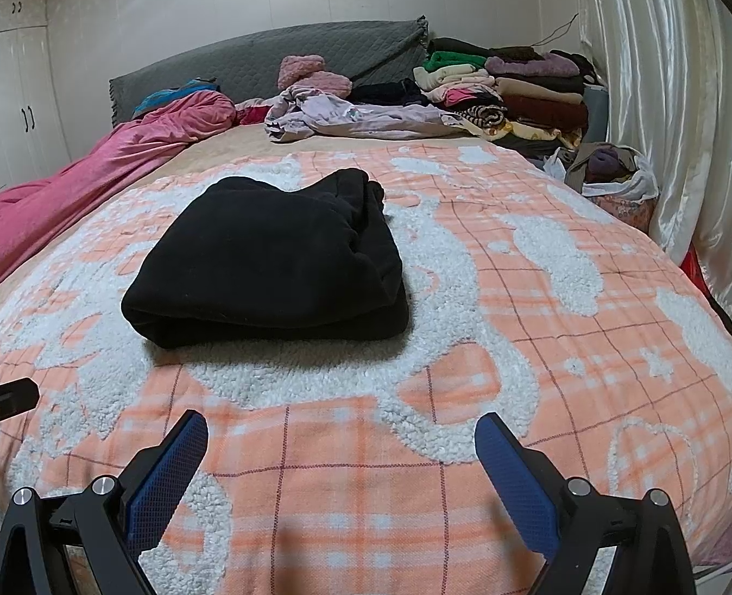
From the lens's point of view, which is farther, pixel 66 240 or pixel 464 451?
pixel 66 240

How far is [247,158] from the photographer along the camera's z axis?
679mm

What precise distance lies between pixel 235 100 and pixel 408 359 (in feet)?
6.91

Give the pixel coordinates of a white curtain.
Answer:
[696,156]

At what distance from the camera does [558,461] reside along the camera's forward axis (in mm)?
136

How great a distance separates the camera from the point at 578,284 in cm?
25.9

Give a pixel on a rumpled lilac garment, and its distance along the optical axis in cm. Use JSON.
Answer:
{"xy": [344, 112], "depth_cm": 96.6}

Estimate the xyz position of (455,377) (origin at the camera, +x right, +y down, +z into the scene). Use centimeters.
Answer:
(5.2, 4.5, 18.4)

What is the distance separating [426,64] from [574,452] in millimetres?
2065

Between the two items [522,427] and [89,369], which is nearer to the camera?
[522,427]

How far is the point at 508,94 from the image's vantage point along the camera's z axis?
1352 mm

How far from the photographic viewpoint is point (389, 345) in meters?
0.21

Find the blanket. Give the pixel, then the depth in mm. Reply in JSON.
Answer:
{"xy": [507, 346], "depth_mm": 201}

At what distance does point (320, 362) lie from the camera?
0.20 meters

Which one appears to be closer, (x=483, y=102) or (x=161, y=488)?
(x=161, y=488)

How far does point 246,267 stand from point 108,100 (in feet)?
9.11

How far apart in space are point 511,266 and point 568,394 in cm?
13.5

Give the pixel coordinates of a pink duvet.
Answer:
(45, 199)

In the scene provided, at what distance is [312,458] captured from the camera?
15.2 centimetres

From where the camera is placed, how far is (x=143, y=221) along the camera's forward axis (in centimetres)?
43.8

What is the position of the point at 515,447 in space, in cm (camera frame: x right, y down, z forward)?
(4.4, 4.2, 8.2)
